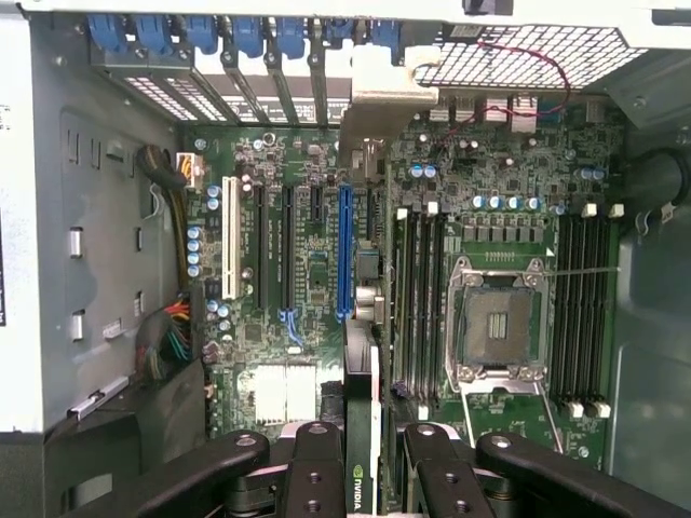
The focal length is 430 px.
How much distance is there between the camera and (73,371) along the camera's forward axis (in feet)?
0.625

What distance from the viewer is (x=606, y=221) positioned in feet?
1.009

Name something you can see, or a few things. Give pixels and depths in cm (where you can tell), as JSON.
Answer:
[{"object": "bare CPU socket", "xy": [497, 324], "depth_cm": 31.8}, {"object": "gpu", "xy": [361, 373]}]

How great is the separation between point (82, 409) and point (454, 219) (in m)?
0.254

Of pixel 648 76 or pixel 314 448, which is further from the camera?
pixel 648 76

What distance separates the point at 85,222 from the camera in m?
0.199

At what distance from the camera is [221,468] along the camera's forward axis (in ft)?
0.287

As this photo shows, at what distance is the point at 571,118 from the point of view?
0.306 m

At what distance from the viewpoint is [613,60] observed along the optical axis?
0.226 metres

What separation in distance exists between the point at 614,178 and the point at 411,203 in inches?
6.05

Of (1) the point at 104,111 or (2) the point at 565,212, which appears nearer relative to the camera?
(1) the point at 104,111

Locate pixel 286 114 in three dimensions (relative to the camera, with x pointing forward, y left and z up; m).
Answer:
(0.282, 0.039, 0.099)

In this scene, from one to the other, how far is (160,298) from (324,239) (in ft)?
0.393

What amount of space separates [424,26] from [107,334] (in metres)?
0.214

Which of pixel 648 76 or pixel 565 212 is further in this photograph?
pixel 565 212

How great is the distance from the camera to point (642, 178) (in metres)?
0.293

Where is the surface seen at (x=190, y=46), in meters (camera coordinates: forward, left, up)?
(0.194, 0.071, 0.100)

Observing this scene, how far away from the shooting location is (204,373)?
0.316m
